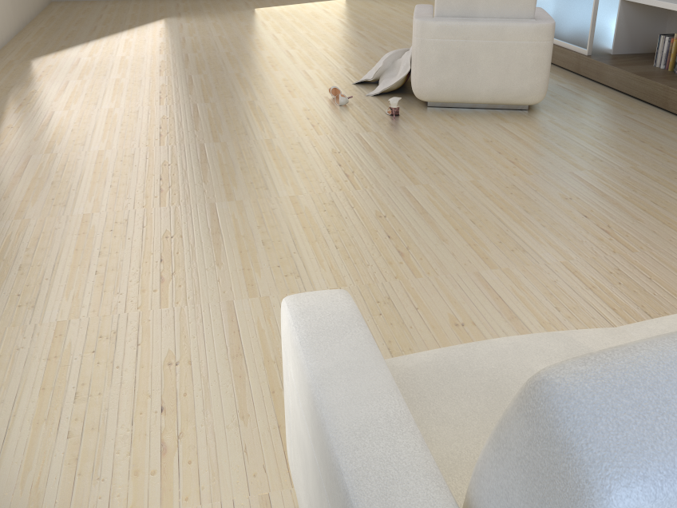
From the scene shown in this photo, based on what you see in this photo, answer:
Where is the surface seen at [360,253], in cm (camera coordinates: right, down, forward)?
(9, 0, 275)

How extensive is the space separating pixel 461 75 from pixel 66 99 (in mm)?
2673

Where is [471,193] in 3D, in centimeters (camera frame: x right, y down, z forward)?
(63, -28, 331)

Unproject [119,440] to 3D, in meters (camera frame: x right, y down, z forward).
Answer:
(-0.55, 0.47, 1.82)

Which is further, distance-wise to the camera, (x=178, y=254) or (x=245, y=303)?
(x=178, y=254)

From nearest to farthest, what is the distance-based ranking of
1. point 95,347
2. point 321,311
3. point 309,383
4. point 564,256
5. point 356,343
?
point 309,383 → point 356,343 → point 321,311 → point 95,347 → point 564,256

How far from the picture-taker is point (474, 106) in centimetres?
467

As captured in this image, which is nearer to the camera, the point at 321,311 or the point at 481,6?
the point at 321,311

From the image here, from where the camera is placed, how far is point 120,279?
258 centimetres

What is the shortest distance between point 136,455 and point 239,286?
859mm

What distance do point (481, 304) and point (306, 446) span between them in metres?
1.33

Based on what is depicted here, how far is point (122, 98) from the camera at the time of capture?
4908mm

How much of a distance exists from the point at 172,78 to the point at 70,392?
391 cm

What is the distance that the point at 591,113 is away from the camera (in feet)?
15.0

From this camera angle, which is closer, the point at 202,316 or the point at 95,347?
the point at 95,347

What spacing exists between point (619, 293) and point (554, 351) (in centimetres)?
111

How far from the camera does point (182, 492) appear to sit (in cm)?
166

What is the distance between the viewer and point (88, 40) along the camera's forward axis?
6.94m

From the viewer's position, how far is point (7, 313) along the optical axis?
2.38m

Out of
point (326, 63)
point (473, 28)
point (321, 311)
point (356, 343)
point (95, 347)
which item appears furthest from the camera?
point (326, 63)

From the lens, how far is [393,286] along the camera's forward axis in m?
2.52

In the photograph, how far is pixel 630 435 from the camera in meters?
0.61

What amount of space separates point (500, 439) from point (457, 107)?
4158 mm
